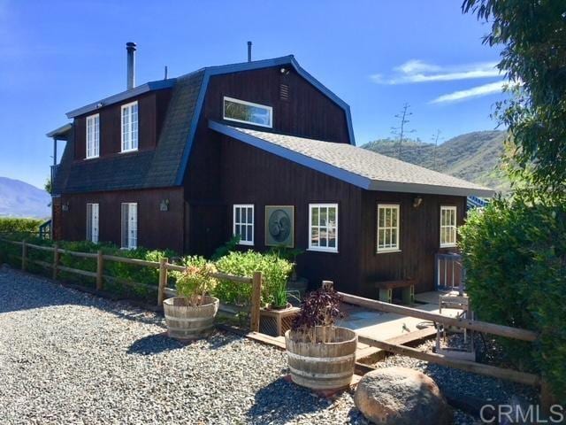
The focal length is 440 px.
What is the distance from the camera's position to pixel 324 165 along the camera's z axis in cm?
876

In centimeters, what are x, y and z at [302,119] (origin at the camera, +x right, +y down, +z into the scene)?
(65, -306, 1430)

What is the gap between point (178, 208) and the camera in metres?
11.6

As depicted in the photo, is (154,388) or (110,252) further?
(110,252)

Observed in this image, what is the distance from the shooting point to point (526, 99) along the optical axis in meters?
5.97

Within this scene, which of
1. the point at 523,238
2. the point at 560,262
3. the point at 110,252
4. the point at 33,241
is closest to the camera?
the point at 560,262

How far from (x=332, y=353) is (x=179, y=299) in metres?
3.18

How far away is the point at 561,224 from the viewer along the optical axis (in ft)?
11.8

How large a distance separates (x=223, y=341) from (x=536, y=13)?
562 cm

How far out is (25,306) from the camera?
8.78m

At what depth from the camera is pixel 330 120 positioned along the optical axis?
15359mm

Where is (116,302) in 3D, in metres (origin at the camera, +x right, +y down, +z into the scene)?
(-3.45, 1.86, 9.03)

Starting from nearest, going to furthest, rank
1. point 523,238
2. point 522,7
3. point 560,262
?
point 560,262
point 523,238
point 522,7

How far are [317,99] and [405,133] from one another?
39.2m

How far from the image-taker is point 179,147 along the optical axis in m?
11.5

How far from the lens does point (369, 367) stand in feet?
15.6

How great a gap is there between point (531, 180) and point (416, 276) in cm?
434

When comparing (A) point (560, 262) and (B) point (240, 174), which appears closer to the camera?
(A) point (560, 262)

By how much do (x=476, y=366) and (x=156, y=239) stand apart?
9927 mm

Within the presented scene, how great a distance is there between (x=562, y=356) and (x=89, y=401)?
4.15 m

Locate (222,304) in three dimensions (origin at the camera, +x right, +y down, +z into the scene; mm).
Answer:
(-967, 1461, 6957)

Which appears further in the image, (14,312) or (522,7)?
(14,312)

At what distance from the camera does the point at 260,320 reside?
261 inches
